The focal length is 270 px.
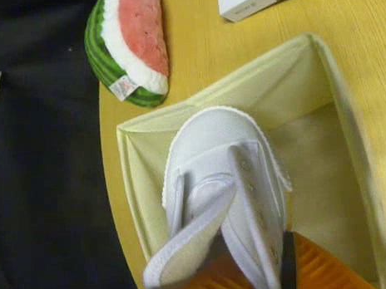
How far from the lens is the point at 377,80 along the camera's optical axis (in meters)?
0.255

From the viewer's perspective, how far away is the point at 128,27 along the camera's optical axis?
1.310 ft

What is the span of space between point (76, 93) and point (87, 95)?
45mm

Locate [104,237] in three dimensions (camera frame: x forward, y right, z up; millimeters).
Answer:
(863, -324, -360)

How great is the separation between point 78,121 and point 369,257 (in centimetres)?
90.8

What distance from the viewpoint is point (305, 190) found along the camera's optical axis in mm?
306

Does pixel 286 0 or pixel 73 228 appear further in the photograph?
pixel 73 228

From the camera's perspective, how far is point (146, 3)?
42.5 centimetres

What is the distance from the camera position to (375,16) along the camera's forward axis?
25.0 centimetres

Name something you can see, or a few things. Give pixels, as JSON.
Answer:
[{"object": "open box", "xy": [354, 151]}, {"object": "white shoe", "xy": [225, 185]}]

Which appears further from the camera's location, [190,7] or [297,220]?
[190,7]

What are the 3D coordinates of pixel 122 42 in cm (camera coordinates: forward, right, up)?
(39.8, -12.2, 17.7)

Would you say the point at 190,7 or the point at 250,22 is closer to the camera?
the point at 250,22

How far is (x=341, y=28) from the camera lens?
0.281 meters

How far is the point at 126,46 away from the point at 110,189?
0.358 metres

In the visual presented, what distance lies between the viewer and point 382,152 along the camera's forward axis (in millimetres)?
253

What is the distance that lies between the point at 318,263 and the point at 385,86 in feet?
0.866

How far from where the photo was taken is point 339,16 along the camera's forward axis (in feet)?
0.922
